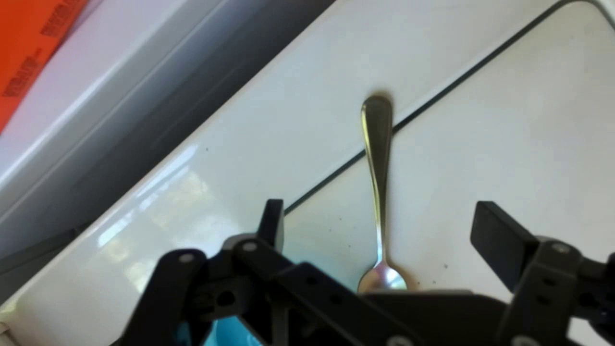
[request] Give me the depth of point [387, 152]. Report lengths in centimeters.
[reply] 22.6 cm
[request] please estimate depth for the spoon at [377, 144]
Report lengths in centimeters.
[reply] 22.6 cm
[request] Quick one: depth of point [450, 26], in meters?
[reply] 0.209 m
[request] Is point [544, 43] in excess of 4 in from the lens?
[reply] yes
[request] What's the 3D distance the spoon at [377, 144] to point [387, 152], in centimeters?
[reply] 0.8 cm
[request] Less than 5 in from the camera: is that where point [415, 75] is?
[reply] no
